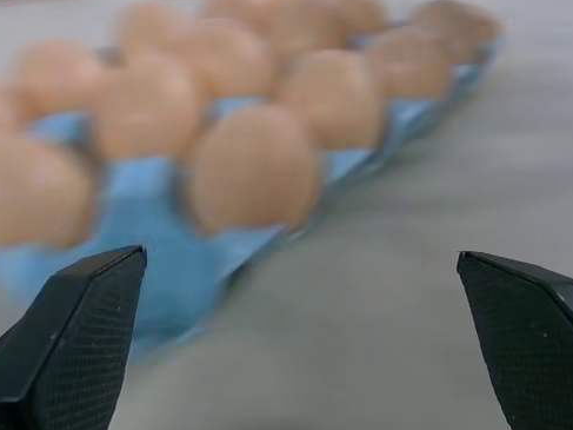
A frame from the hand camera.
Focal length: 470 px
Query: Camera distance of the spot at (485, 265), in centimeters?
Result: Roughly 9.4 cm.
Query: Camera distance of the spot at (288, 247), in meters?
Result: Roughly 0.178 m from the viewpoint.
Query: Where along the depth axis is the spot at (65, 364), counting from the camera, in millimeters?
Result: Close to 62 mm.
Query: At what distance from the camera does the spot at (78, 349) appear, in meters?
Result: About 0.065 m.
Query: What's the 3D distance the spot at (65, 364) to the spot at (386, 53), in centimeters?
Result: Straight line: 18.0 cm.
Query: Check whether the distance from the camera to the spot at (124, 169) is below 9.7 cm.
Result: No
